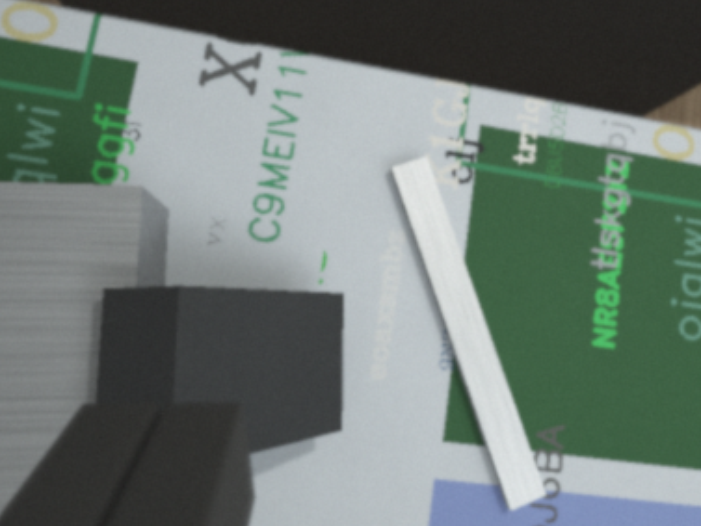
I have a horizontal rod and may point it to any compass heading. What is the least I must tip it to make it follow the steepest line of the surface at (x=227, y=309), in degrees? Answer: 50 deg.
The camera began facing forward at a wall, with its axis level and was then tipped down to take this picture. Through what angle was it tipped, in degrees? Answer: 84 deg.
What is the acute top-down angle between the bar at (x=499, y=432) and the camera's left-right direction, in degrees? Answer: 71 deg.
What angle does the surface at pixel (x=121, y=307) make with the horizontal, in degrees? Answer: 40 deg.
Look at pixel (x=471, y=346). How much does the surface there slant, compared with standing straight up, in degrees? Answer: 90 deg.
